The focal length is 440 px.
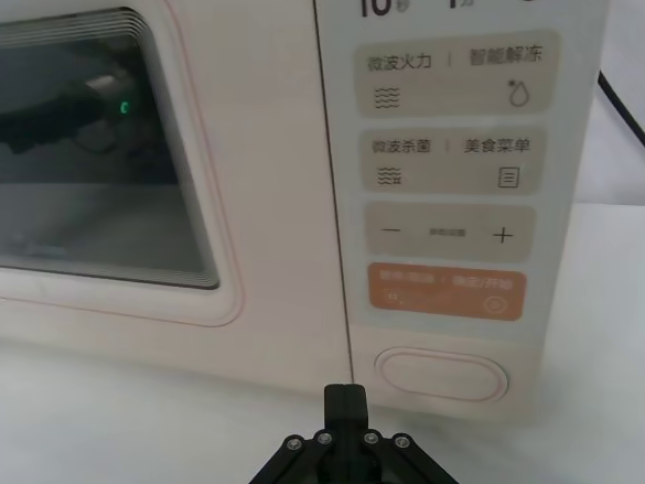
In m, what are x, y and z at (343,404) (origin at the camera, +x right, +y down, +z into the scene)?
(0.008, 0.059, 0.156)

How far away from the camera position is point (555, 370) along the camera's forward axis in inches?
9.42

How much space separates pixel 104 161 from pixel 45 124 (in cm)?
3.1

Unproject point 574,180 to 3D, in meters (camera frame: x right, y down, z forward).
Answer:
(0.079, -0.019, 0.134)

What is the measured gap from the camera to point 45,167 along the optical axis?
0.211 meters

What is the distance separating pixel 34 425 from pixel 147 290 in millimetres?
110

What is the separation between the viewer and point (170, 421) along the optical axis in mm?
238

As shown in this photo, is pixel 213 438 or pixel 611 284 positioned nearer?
pixel 213 438

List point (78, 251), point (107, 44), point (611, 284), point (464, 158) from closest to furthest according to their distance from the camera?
1. point (464, 158)
2. point (107, 44)
3. point (78, 251)
4. point (611, 284)

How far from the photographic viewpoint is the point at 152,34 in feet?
0.508

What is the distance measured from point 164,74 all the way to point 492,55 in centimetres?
11.3

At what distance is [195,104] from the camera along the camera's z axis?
162 mm

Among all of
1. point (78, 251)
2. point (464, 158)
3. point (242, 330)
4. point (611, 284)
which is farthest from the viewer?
point (611, 284)

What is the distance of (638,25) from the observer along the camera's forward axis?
13.10 inches

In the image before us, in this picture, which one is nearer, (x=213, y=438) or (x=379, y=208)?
(x=379, y=208)

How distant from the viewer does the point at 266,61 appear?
14.5 centimetres

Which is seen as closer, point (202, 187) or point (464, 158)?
point (464, 158)

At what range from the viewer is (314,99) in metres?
0.146

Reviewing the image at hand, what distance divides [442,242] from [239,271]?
0.091 m

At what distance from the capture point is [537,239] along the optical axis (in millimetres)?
147

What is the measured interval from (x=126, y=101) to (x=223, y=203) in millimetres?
56

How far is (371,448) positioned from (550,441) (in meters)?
0.115

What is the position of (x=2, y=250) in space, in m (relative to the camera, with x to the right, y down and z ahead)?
(-0.189, 0.005, 0.256)
